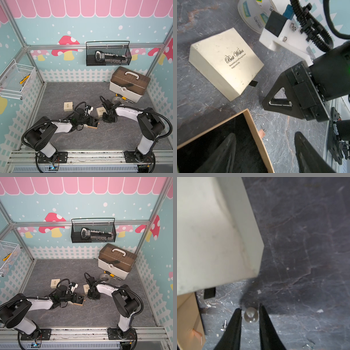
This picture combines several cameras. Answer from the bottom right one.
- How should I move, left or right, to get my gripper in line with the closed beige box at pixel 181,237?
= left
